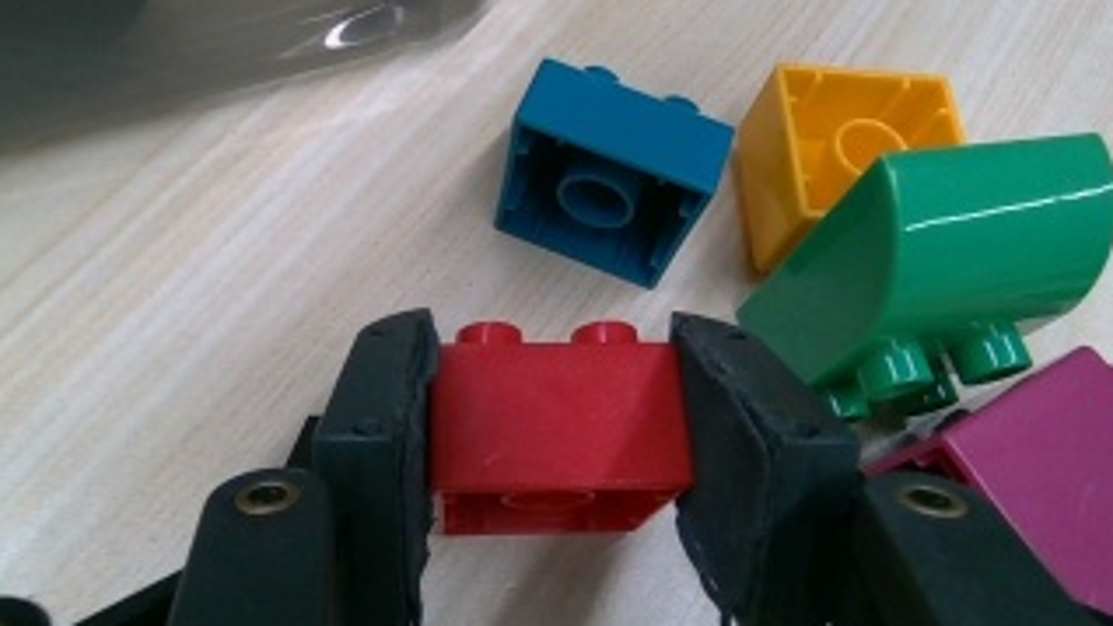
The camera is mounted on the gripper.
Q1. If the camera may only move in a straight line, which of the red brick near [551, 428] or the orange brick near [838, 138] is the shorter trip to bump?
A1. the red brick

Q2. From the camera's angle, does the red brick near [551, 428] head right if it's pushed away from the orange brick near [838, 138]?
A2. no

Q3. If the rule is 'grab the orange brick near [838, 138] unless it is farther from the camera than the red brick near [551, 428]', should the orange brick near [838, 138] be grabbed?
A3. no

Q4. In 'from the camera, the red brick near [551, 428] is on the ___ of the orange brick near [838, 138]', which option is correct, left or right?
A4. left

